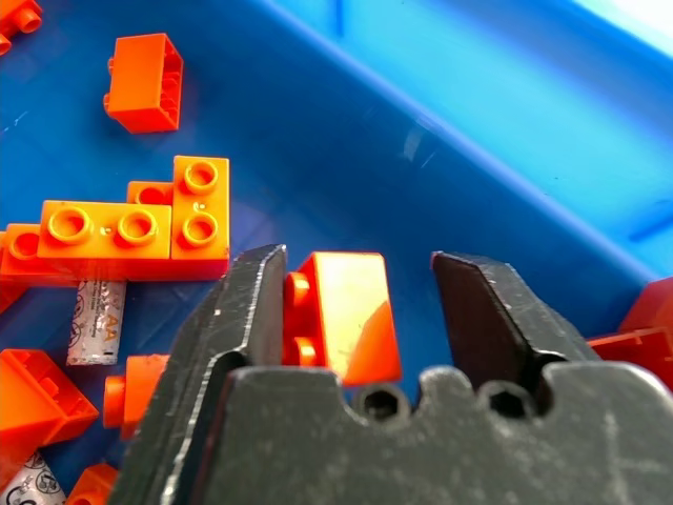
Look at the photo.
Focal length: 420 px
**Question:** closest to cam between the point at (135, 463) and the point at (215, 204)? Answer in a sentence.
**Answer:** The point at (135, 463) is in front.

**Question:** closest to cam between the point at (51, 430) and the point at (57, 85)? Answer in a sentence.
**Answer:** The point at (51, 430) is in front.

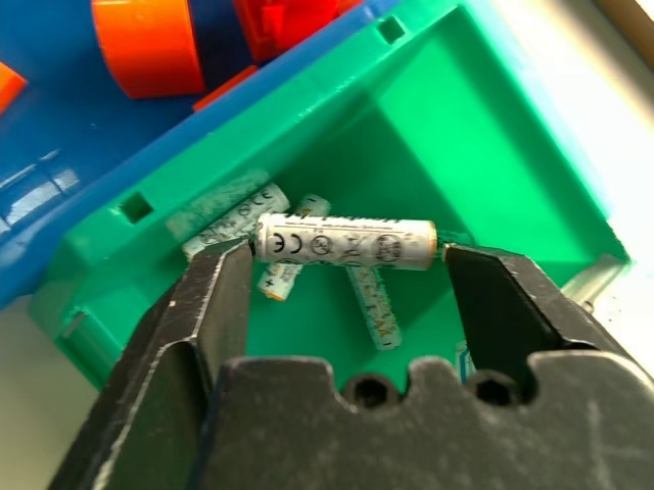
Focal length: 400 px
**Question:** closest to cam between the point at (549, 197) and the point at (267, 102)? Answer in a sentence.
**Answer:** The point at (267, 102) is in front.

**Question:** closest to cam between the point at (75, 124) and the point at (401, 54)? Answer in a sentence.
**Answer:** The point at (401, 54) is in front.

